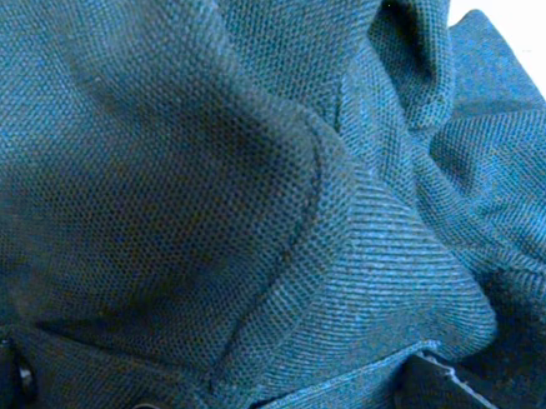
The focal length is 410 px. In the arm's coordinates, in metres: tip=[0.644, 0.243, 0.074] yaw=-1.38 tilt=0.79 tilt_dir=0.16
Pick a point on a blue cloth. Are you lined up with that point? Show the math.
Blue cloth: pixel (183, 269)
Going straight down, the gripper lands at: (209, 364)
Error right in the picture ≈ -0.005 m
Error up in the picture ≈ 0.016 m
Picture right, in the arm's axes = (cos(yaw), sin(yaw)) = (cos(-1.38), sin(-1.38)) = (0.190, -0.982)
Picture up, in the arm's axes = (-sin(yaw), cos(yaw)) = (0.982, 0.190)
Move = error right × picture right + error up × picture up = -0.005 × (0.190, -0.982) + 0.016 × (0.982, 0.190) = (0.015, 0.008) m
New position = tip + move = (0.644, 0.243) + (0.015, 0.008) = (0.659, 0.251) m
Length of the move = √(0.015² + 0.008²) = 0.017 m
Lined up (within 0.02 m)? 0.017 < 0.02, so yes
